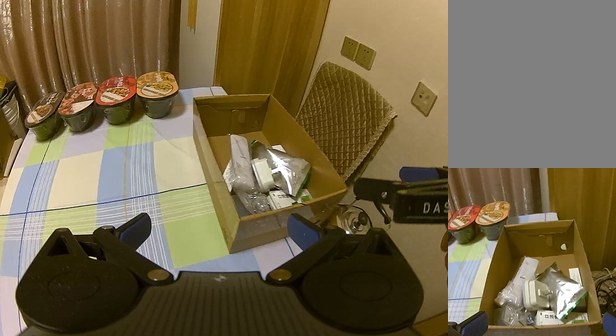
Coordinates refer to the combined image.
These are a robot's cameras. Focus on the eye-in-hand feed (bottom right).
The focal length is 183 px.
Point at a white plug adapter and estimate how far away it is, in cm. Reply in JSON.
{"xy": [536, 293], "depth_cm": 36.9}
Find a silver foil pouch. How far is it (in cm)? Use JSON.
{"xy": [564, 291], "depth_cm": 38.4}
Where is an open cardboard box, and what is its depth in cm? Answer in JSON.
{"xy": [492, 270], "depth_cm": 40.2}
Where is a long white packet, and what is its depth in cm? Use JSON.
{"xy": [526, 270], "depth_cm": 43.6}
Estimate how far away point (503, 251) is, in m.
0.510
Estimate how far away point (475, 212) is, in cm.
70.0
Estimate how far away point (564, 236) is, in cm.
54.5
